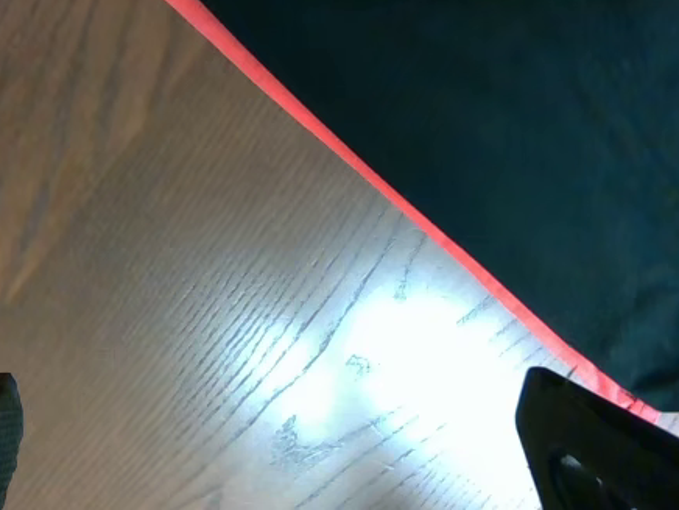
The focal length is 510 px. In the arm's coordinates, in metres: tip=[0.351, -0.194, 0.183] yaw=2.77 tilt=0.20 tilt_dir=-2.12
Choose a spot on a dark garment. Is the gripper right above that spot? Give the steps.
Dark garment: pixel (538, 78)
Going straight down, the gripper lands at: (254, 210)
Offset right in the image ≈ 0.147 m
Offset up in the image ≈ 0.072 m
Image right, in the arm's axes = (cos(yaw), sin(yaw)) = (cos(2.77), sin(2.77)) = (-0.932, 0.363)
Image up, in the arm's axes = (-sin(yaw), cos(yaw)) = (-0.363, -0.932)
Move = offset right × image right + offset up × image up = 0.147 × (-0.932, 0.363) + 0.072 × (-0.363, -0.932) = (-0.163, -0.014) m
Goal = tip + move = (0.351, -0.194) + (-0.163, -0.014) = (0.188, -0.208) m
Length of the move = √((-0.163)² + (-0.014)²) = 0.164 m
Lined up (within 0.02 m)? 0.164 ≥ 0.02, so no
